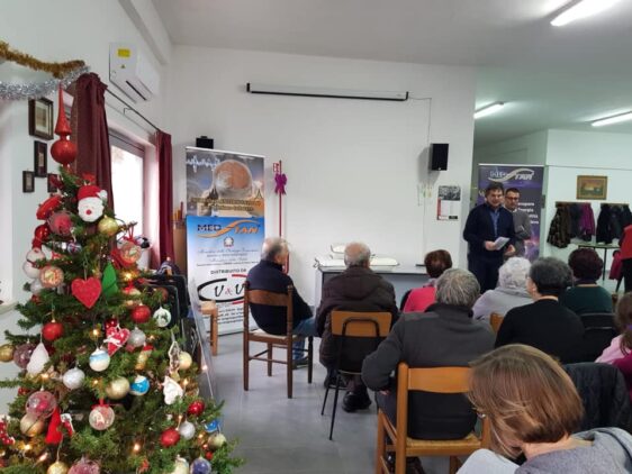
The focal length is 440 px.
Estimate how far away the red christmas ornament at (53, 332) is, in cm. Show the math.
Edge pixels: (52, 320), (52, 341)
Physical size ≈ 5.6 cm
Size in the image = 341 − 320 = 21 px
Depth = focal length × physical size ÷ size in the image = 440 × 5.6 ÷ 21 = 117.3 cm
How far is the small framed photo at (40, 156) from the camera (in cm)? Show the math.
Edge pixels: (40, 141), (40, 177)
Physical size ≈ 17.2 cm
Size in the image = 177 − 141 = 36 px
Depth = focal length × physical size ÷ size in the image = 440 × 17.2 ÷ 36 = 210.2 cm
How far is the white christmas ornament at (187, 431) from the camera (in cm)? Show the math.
Edge pixels: (186, 420), (186, 440)
Physical size ≈ 5.6 cm
Size in the image = 440 − 420 = 20 px
Depth = focal length × physical size ÷ size in the image = 440 × 5.6 ÷ 20 = 123.2 cm
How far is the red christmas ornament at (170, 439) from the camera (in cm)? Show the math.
Edge pixels: (159, 438), (179, 438)
Physical size ≈ 5.6 cm
Size in the image = 179 − 159 = 20 px
Depth = focal length × physical size ÷ size in the image = 440 × 5.6 ÷ 20 = 123.2 cm
